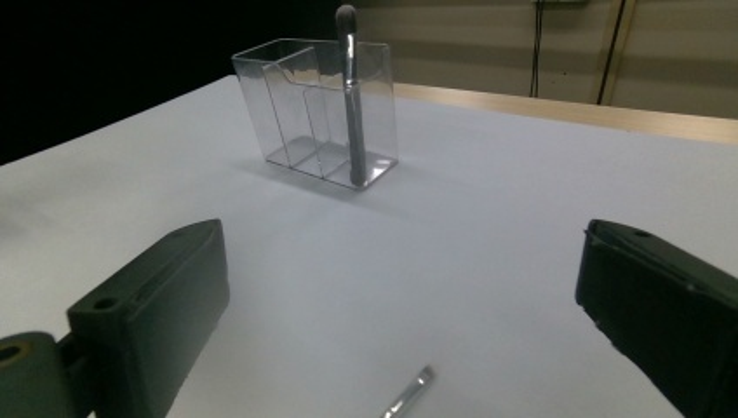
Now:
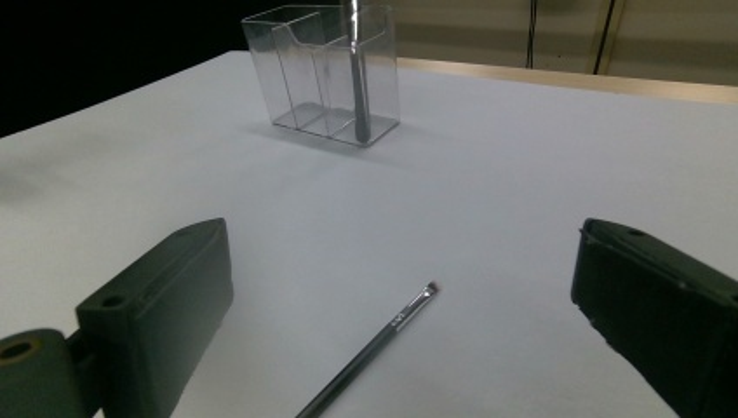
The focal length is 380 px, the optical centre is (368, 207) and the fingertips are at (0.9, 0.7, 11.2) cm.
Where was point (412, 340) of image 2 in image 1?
out of view
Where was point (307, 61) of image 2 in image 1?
[299, 100]
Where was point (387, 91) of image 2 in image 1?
[384, 131]
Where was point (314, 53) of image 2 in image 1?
[306, 92]
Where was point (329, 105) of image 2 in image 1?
[324, 139]
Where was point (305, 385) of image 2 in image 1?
out of view
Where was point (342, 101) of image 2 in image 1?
[336, 137]
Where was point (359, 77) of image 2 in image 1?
[354, 118]
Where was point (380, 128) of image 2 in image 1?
[376, 169]
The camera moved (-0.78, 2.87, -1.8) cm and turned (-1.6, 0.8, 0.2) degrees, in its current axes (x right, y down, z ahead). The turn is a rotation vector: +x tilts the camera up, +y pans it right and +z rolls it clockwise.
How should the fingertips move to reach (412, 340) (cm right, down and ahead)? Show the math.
In image 1: out of view, so can't triangulate
Depth ≈ 17.7 cm
Right of the camera = (x - centre x) · depth / focal length = (412 - 368) · 17.7 / 380 = 2.0 cm
Down from the camera = (y - centre y) · depth / focal length = (340 - 207) · 17.7 / 380 = 6.2 cm
Offset = (right, down, depth) - fingertips = (2.0, 6.2, 17.7) - (0.9, 0.7, 11.2) = (1.1, 5.5, 6.5) cm
Is that point where the fingertips would close? no
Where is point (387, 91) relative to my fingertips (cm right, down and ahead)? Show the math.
In image 1: (384, 131)
Lens distortion: small
With the camera's turn undone = (384, 131) rotated by (1.6, -0.8, -0.2) degrees = (378, 120)
Disparity in y = 120 - 91 = 29 px
Pixels from centre = 120 - 207 = -87 px
Depth = (focal length · move down - pixels from centre · move ahead) / disparity = (380 · 2.87 - (-87) · (-1.8)) / 29 = (1090.6 - 156.6) / 29 = 934 / 29 = 32.2 cm
Right of the camera = (x - centre x) · depth / focal length = (387 - 368) · 32.2 / 380 = 1.6 cm
Down from the camera = (y - centre y) · depth / focal length = (91 - 207) · 32.2 / 380 = -9.8 cm
Offset = (right, down, depth) - fingertips = (1.6, -9.8, 32.2) - (0.9, 0.7, 11.2) = (0.7, -10.5, 21.0) cm
Is that point where the fingertips would close? no
